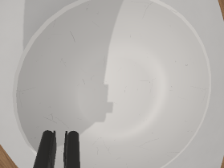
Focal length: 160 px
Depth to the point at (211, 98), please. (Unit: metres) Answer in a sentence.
The camera sees the point at (211, 98) at a depth of 0.176 m.
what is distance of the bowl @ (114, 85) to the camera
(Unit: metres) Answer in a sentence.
The camera is separated from the bowl @ (114, 85) by 0.142 m.
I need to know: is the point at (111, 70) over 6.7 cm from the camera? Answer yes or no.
yes
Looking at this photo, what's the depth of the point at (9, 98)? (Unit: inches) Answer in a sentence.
The depth of the point at (9, 98) is 5.1 in.
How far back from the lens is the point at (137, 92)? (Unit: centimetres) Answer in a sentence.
The camera sees the point at (137, 92) at a depth of 14.8 cm.
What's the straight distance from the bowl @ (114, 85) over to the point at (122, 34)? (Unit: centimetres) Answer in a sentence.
From the bowl @ (114, 85) to the point at (122, 34) it is 4.6 cm.
